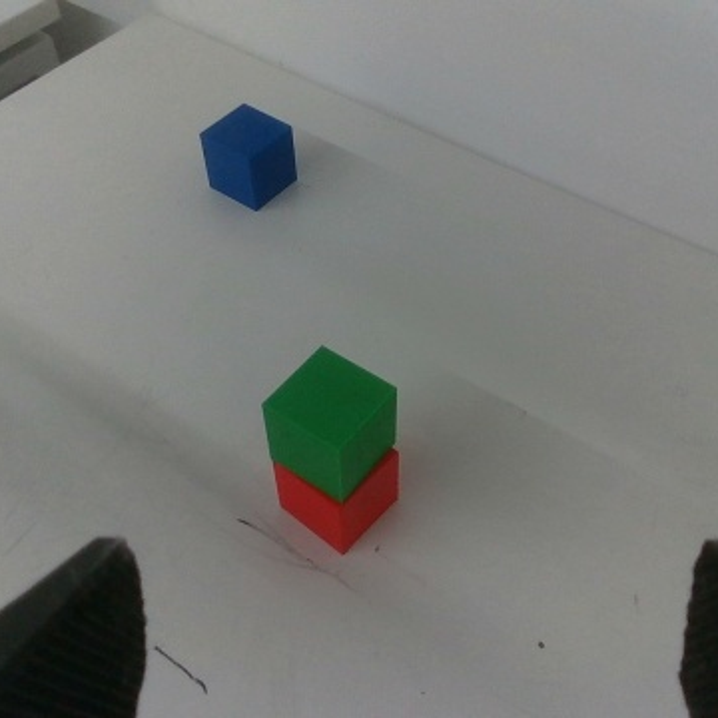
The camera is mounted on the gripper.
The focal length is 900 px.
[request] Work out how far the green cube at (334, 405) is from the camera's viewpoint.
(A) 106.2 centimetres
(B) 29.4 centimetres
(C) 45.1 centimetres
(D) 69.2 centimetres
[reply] C
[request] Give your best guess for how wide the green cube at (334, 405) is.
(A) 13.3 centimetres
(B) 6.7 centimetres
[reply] B
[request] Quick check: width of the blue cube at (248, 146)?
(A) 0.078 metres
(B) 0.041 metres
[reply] A
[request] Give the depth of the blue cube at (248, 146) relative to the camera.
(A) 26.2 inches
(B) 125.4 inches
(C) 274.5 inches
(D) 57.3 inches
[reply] A
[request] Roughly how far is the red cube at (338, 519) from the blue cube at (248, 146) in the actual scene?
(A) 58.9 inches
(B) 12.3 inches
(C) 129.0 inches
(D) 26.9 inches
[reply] B
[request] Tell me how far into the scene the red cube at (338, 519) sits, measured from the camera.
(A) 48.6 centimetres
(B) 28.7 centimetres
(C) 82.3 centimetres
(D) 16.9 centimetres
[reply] A
